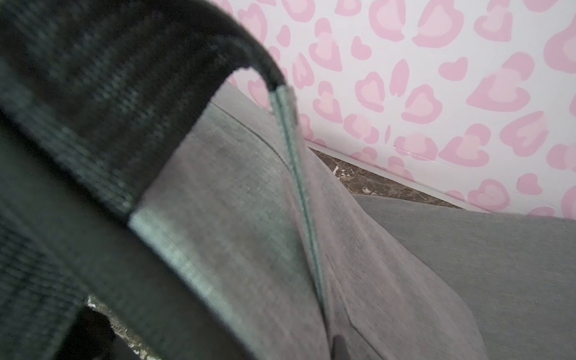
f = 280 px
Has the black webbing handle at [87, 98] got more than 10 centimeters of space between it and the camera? no
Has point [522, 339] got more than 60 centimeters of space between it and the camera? no
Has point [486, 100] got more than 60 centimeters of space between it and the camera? no
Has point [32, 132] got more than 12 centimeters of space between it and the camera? no
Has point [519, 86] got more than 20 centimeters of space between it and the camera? yes
